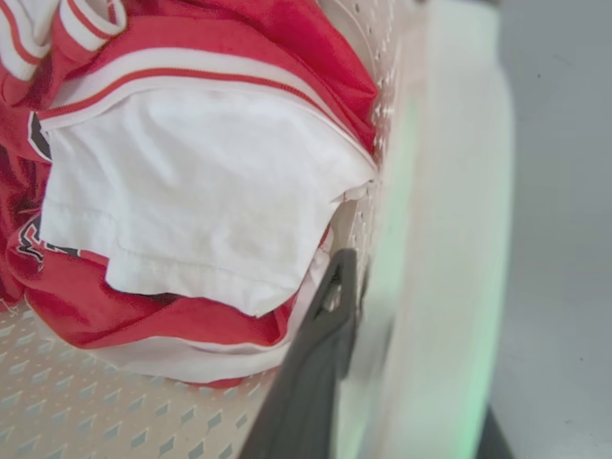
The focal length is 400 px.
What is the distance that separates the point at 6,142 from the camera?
0.667 feet

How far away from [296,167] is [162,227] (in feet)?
0.196

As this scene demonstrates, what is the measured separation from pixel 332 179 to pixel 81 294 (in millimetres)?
124

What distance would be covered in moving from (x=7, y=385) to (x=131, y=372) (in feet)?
0.164

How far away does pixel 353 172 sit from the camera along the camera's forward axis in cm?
15.9

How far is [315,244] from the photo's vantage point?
0.173 meters

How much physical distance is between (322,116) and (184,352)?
128 mm

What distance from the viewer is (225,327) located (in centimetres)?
18.8

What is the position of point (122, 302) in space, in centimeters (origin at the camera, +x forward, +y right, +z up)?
(18.9, -8.1, -3.2)

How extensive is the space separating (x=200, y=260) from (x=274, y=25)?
0.105m

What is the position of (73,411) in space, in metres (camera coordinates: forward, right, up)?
(0.183, -0.100, -0.079)

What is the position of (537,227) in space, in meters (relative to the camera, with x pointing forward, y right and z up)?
(0.190, 0.119, 0.002)

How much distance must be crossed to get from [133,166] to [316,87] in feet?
0.258

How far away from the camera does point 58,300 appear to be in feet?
0.673

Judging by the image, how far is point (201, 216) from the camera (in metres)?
0.172

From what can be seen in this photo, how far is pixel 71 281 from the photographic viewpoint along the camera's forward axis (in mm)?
192

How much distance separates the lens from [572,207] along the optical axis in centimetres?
18.3

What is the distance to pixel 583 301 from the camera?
7.50 inches
